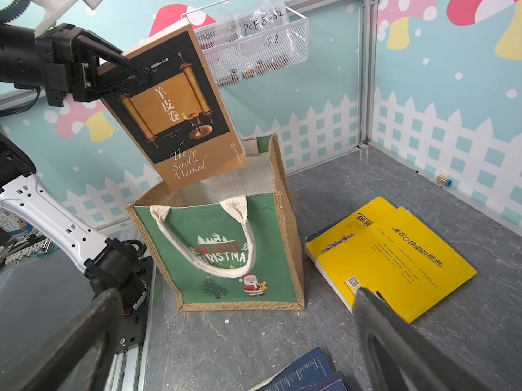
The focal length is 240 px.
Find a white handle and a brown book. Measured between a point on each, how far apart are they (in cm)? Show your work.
White handle: pixel (235, 206), depth ≈ 31.8 cm
Brown book: pixel (171, 114), depth ≈ 33.4 cm
Difference across the image ≈ 14.9 cm
Depth difference = 33.4 − 31.8 = 1.6 cm
Straight-line distance = √(difference across the image² + depth difference²) = √(14.9² + 1.6²) = 15.0 cm
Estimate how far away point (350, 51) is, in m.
0.70
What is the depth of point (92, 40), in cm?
26.6
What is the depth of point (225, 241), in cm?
36.5
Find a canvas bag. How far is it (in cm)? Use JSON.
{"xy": [219, 230], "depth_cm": 35.3}
